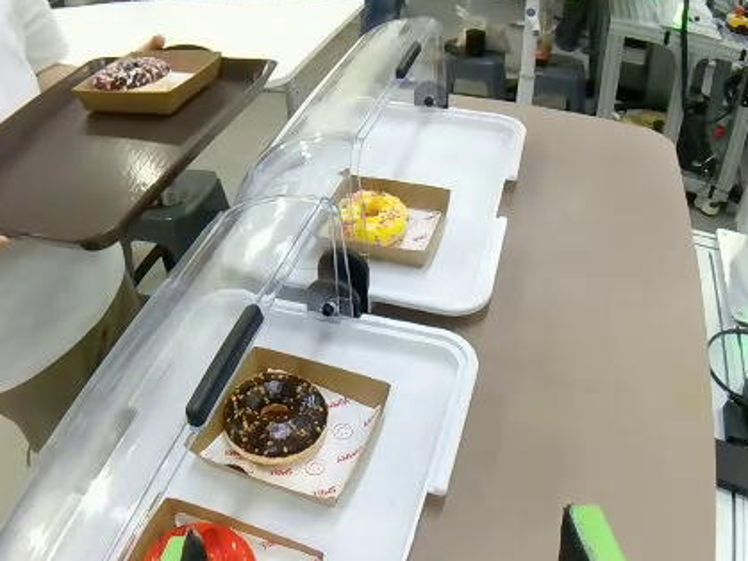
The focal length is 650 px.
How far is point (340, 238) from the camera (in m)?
0.63
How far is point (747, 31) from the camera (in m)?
1.88
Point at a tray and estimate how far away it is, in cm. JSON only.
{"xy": [65, 174], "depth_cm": 55.0}
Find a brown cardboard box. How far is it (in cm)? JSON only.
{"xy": [357, 388], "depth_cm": 59.3}
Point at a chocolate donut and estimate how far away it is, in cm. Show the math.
Pixel: (275, 415)
Opposite edges: (228, 438), (322, 398)
Apparent size = sqrt((322 - 228)^2 + (438 - 398)^2) = 102 px
Actual size ≈ 9.0 cm
Distance from the camera = focal length * actual size / apparent size = 650 * 9.0 / 102 = 57.4 cm
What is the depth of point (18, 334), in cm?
77.2
